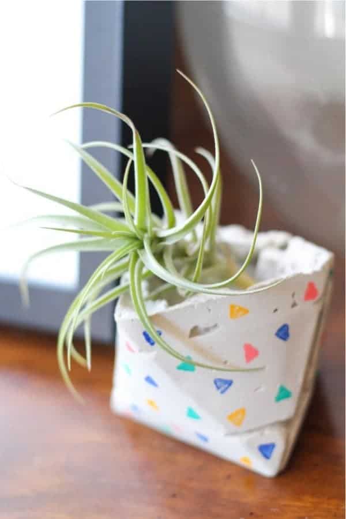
Do you know how wide the tillandsia plant at pixel 145,239 is? (in cm) Just the number.
=> 11.7
Does the white cement planter at pixel 237,340 measure wider than 6 centimetres across? Yes or no?
=> yes
So how far away from us is the white cement planter at pixel 237,340 in this picture? (in cm) Just the number.
=> 33.4
